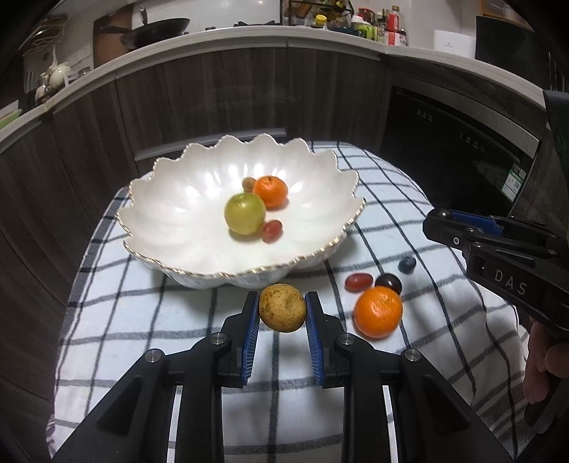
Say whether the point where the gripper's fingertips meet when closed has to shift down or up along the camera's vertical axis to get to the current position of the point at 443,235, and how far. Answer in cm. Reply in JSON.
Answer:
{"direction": "up", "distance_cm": 4.0}

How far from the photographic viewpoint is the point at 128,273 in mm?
213

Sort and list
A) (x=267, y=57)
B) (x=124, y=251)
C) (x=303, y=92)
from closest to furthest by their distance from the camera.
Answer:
(x=124, y=251) < (x=267, y=57) < (x=303, y=92)

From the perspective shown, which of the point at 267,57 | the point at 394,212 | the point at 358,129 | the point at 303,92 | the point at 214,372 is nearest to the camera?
the point at 214,372

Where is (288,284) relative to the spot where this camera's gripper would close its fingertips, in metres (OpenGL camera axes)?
(0.007, -0.006, -0.084)

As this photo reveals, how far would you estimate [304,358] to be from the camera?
16.1 centimetres

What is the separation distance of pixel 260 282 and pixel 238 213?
0.09m

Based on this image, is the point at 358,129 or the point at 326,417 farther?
the point at 358,129

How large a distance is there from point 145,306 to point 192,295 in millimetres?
54

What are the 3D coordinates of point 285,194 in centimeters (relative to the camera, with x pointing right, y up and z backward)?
(0.5, 6.2, -27.8)

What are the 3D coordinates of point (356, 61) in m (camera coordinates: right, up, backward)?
(0.264, 0.640, -0.538)

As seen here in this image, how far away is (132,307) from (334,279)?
0.22 m

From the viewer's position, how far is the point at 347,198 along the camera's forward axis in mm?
234

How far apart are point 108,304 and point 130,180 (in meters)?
0.73

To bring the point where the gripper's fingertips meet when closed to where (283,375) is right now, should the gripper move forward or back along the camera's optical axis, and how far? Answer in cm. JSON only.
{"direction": "forward", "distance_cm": 1.9}

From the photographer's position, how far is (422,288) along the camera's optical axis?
201 millimetres

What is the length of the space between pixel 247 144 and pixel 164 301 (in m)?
0.27

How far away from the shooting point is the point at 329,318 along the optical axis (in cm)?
9.3

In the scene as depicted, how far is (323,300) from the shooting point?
20.0 cm

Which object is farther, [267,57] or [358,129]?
[358,129]

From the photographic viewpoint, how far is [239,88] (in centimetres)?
57.3

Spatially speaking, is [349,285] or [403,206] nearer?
[349,285]

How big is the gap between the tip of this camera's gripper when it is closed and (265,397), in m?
0.08

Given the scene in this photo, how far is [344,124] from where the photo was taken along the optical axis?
73.1cm

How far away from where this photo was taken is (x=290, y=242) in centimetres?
24.6

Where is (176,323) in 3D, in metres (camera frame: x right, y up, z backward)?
(-0.099, -0.075, -0.179)

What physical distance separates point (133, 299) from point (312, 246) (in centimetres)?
20.4
